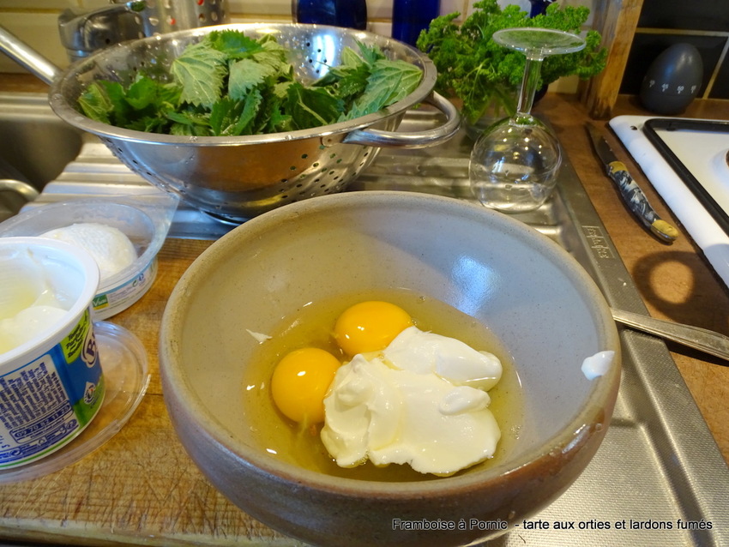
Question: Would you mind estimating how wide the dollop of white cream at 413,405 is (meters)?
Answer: 0.088 m

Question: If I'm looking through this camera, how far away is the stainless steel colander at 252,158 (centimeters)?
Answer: 41.7 cm

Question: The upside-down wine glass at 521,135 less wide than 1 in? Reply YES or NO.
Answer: NO

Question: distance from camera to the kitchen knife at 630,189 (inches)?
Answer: 20.7 in

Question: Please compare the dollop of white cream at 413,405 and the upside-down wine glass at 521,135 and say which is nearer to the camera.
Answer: the dollop of white cream

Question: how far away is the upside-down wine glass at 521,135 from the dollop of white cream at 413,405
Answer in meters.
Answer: 0.265 m

